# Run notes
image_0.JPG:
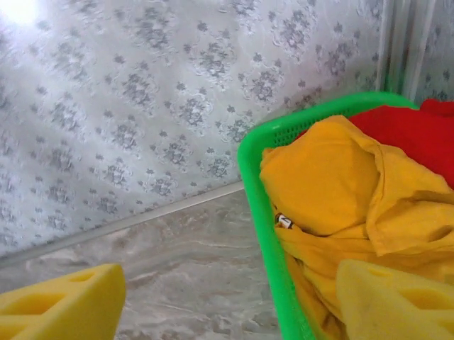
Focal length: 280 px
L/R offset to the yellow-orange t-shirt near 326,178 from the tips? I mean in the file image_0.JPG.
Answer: right: 4.6 inches
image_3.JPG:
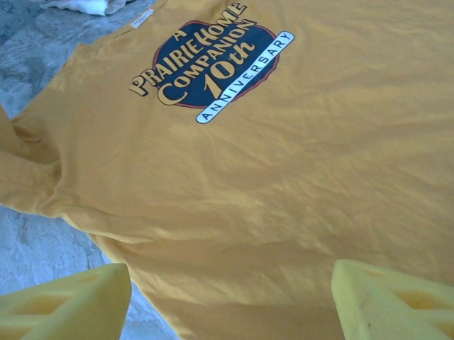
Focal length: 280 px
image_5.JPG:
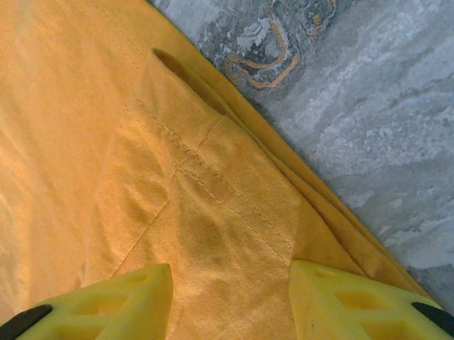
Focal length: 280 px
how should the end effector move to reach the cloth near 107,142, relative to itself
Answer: left: 2.2 inches; up: 1.2 inches; forward: 1.9 inches
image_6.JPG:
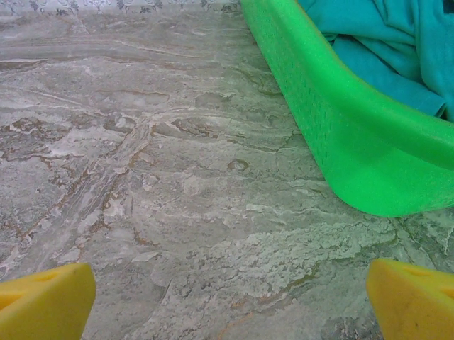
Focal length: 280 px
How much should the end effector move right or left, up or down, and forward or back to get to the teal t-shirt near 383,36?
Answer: right: 4.8 inches; up: 3.0 inches; forward: 6.7 inches
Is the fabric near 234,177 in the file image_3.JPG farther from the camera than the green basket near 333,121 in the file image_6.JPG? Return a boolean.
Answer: true
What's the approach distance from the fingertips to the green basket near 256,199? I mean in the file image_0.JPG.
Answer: 9.4 inches
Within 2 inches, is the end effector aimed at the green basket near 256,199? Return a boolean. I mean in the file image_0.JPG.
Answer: false
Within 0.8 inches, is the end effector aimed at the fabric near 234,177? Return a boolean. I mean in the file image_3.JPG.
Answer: false
